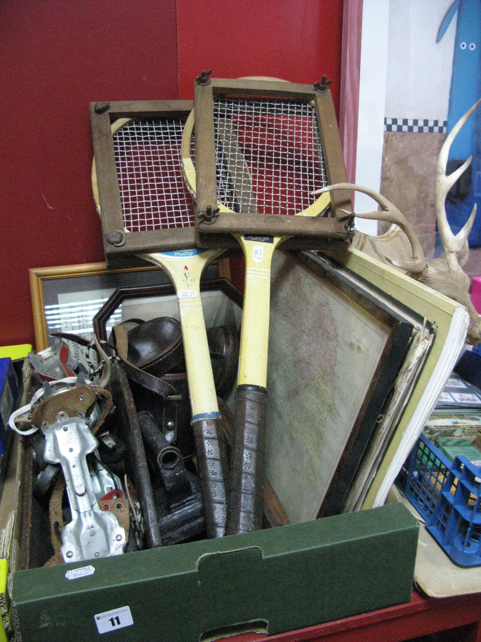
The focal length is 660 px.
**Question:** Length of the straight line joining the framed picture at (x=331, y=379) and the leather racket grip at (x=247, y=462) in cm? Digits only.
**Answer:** 15.2

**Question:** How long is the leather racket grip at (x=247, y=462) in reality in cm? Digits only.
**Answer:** 18.1

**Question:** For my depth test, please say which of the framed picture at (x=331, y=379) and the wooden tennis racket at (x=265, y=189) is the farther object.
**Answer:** wooden tennis racket

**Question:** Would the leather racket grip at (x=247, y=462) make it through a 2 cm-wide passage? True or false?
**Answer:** False

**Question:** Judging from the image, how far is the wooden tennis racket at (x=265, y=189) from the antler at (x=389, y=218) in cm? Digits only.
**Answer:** 25.0

